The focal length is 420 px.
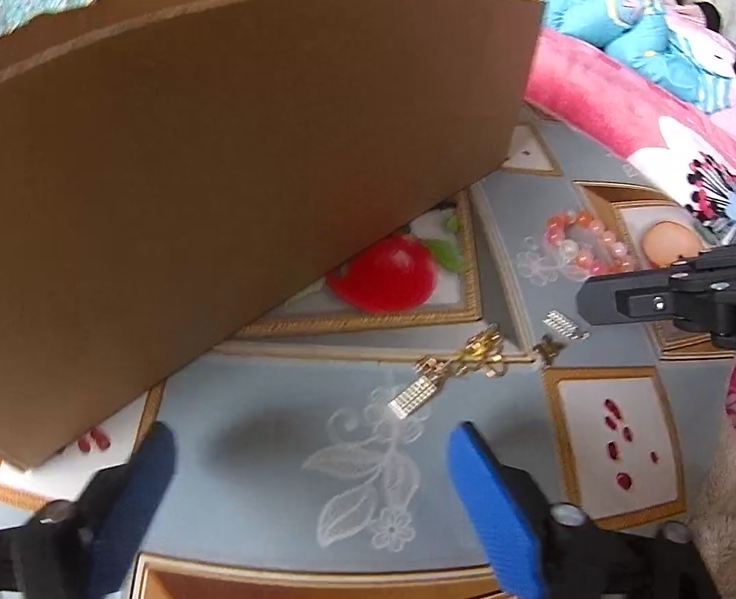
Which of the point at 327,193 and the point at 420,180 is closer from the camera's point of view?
the point at 327,193

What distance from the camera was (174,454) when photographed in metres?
0.099

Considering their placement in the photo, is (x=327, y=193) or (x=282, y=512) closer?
(x=282, y=512)

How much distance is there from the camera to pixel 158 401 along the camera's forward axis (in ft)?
0.416

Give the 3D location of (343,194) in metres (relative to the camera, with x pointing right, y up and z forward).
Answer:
(-0.008, 0.037, 0.144)

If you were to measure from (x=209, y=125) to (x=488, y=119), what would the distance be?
0.154 m

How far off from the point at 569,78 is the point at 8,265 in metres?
0.474

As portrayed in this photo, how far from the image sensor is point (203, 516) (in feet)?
0.343

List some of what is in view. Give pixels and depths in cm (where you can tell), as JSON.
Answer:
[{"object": "gold chain necklace", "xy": [470, 357]}, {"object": "silver pendant", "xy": [411, 398], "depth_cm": 13.9}, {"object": "patterned tablecloth", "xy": [278, 422], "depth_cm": 12.8}, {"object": "large open cardboard box", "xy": [172, 192], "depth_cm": 9.0}]

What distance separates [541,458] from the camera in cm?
12.8

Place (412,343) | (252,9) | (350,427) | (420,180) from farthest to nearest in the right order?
(420,180) → (412,343) → (350,427) → (252,9)

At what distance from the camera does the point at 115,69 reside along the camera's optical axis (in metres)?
0.059

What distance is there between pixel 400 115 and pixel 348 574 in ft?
0.486

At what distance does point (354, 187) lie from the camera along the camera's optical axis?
14.6cm

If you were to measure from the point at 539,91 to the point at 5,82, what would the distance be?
1.486 ft

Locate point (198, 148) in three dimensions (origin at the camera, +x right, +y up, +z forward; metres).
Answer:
(-0.038, 0.036, 0.087)

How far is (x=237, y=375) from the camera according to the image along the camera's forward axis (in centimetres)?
13.7

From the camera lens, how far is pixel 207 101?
3.17 inches
